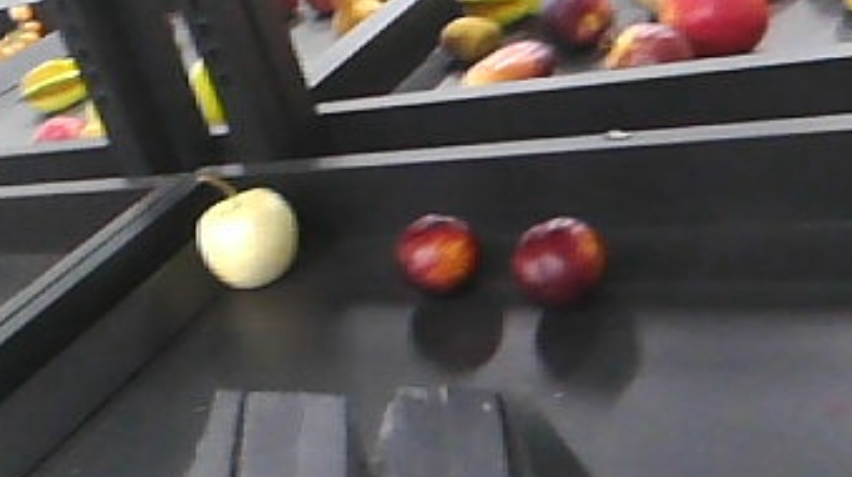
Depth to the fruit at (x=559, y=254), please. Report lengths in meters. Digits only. 0.824
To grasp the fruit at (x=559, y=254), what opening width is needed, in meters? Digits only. 0.064
